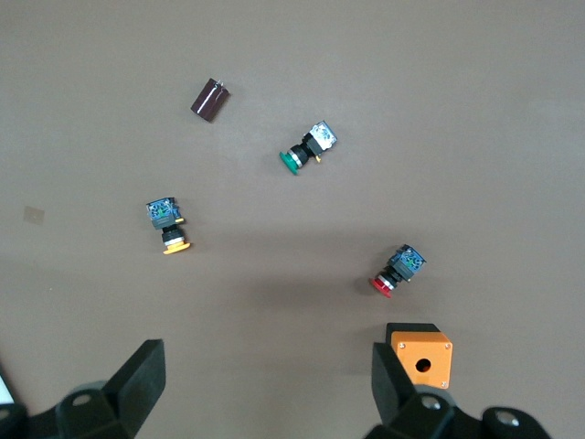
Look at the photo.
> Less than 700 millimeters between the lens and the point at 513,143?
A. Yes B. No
A
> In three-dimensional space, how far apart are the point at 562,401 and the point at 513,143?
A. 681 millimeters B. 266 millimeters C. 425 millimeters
C
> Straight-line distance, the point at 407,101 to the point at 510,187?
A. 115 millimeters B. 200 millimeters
B
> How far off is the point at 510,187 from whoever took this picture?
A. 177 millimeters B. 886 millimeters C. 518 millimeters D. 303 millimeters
C
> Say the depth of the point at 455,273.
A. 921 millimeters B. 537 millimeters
B
